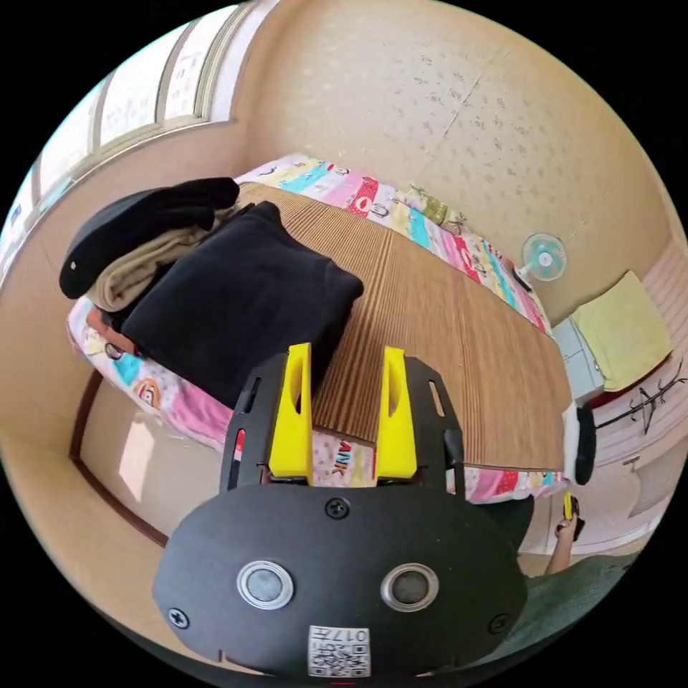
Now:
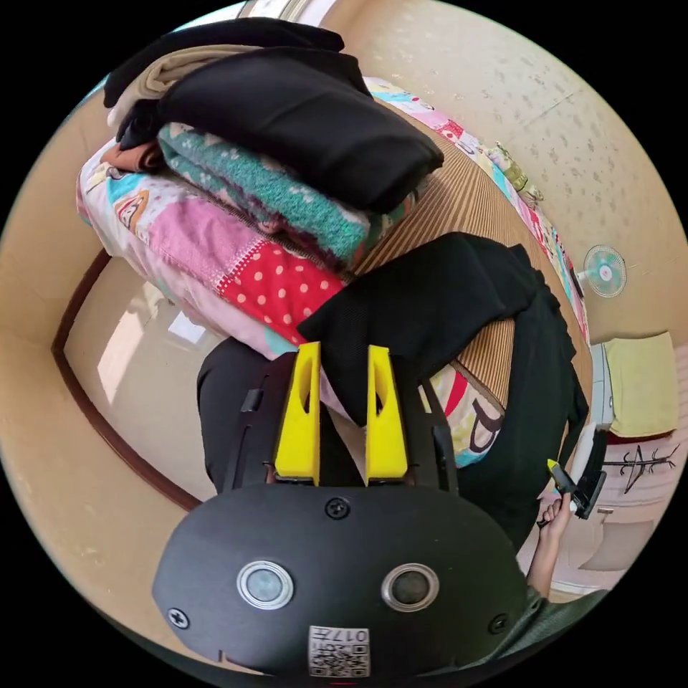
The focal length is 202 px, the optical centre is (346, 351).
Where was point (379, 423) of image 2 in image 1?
moved
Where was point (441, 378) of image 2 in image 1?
[355, 454]
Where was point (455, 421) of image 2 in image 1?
hidden
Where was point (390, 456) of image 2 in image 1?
moved
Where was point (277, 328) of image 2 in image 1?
hidden
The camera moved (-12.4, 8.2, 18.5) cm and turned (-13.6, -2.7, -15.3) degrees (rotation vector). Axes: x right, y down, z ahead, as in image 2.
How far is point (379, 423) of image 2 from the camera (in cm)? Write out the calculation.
Match in image 1: it moved, so can't triangulate
Estimated depth ≈ 7.8 cm
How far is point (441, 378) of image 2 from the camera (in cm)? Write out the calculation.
Match in image 1: (355, 454)
Lens distortion: too large to triangulate
Estimated depth ≈ 23.3 cm
